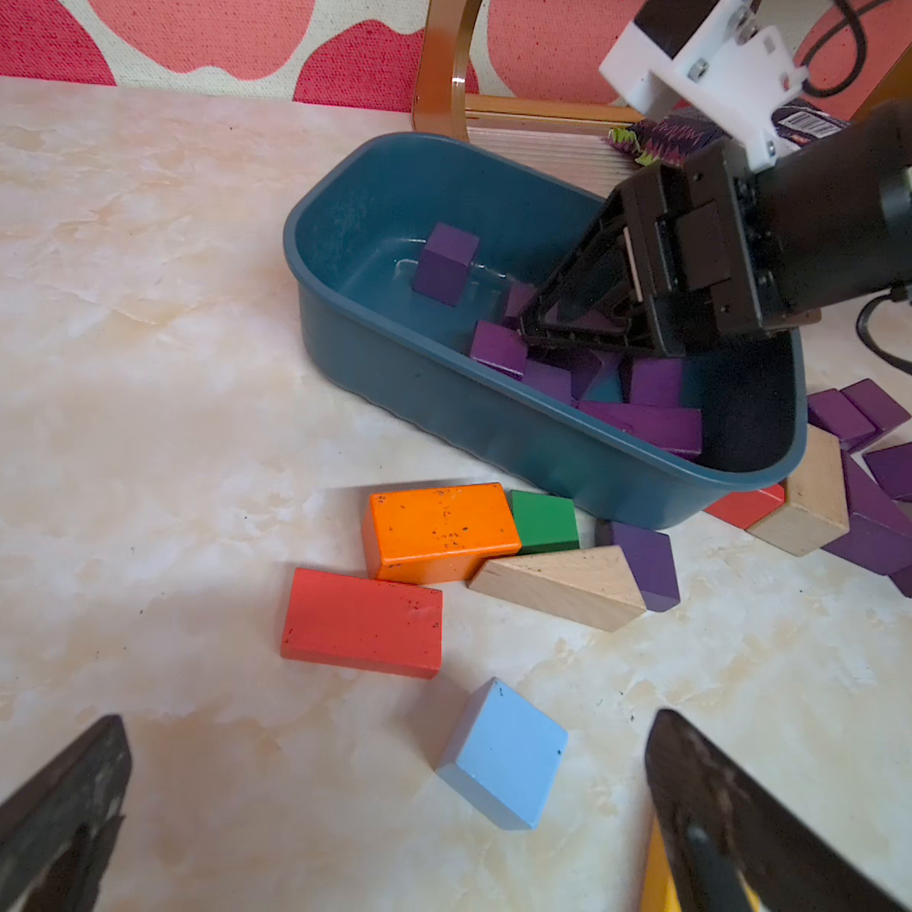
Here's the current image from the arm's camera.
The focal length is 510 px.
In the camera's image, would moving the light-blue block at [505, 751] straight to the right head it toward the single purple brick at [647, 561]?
yes
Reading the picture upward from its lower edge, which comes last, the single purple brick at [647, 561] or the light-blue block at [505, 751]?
the single purple brick
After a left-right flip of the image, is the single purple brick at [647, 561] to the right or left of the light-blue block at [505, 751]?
left
